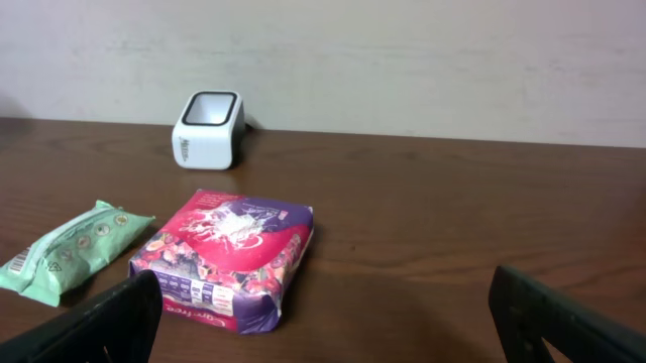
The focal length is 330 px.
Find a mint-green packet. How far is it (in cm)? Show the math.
Position in the image: (82, 246)
Edge pixels: (57, 228), (94, 272)
Apparent size = sqrt((94 - 57)^2 + (272 - 228)^2) = 57 px
Actual size ≈ 5.2 cm
Depth = focal length * actual size / apparent size = 330 * 5.2 / 57 = 30.1 cm
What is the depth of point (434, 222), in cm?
38.2
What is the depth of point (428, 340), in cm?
25.7
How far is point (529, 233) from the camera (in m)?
0.36
